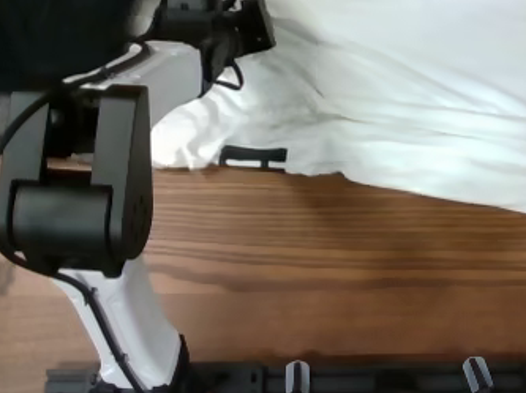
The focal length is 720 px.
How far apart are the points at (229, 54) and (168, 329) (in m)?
0.321
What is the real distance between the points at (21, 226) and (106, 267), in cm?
6.4
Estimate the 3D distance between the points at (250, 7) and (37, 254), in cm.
43.6
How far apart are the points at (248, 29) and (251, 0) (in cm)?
3.5
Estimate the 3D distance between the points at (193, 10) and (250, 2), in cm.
12.1
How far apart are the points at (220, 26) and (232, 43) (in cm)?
2.7
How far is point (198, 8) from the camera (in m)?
0.756
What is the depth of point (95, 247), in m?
0.502
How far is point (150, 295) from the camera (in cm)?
63.3
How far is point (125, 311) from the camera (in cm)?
57.9
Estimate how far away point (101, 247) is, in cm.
50.2
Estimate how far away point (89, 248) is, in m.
0.504
